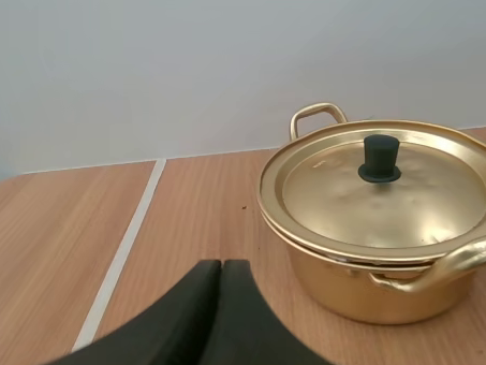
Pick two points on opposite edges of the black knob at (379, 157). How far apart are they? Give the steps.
Physical span ≈ 3.2 cm
Opposite edges: (379, 134), (379, 183)
Apparent span = 183 - 134 = 49 px
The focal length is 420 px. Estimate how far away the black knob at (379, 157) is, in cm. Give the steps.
Depth = focal length * physical span / apparent span = 420 * 3.2 / 49 = 27.4 cm
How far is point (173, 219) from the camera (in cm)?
39.9
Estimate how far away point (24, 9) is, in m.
0.417
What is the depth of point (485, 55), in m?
0.440
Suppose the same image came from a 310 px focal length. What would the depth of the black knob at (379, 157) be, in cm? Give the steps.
Depth = focal length * physical span / apparent span = 310 * 3.2 / 49 = 20.2 cm
